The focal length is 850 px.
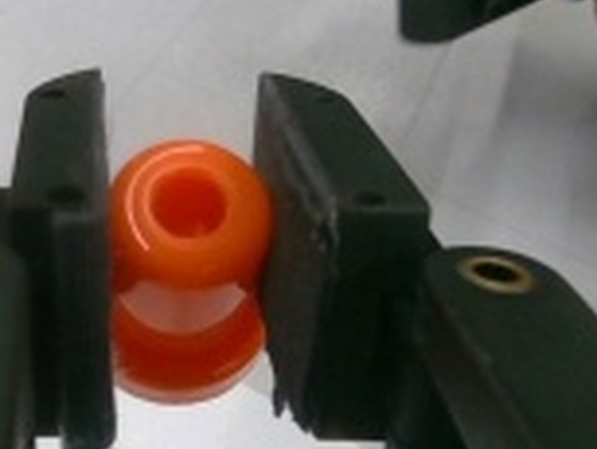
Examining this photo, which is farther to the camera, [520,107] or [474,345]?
[520,107]

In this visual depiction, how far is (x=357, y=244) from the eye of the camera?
8.4 centimetres

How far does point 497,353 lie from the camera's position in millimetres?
70

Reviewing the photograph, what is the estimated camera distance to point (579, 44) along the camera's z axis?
385mm

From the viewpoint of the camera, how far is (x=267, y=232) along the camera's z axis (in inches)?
3.93

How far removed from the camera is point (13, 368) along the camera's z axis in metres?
0.061

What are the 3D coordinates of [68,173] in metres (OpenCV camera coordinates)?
(-0.023, -0.005, 0.082)

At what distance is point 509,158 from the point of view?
32.1 centimetres

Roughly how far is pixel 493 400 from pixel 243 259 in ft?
0.127

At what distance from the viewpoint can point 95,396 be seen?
82mm

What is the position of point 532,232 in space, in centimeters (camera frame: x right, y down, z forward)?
(7.4, 0.3, 29.8)

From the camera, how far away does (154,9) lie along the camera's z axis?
12.80 inches

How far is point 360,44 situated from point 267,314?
258mm

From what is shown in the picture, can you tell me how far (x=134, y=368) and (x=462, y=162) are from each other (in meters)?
0.226

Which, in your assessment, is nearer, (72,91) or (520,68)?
(72,91)

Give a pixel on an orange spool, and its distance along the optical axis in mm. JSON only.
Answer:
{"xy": [185, 271], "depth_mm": 96}

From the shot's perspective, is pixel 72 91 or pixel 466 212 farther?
pixel 466 212

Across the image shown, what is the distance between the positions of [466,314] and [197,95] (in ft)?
0.771
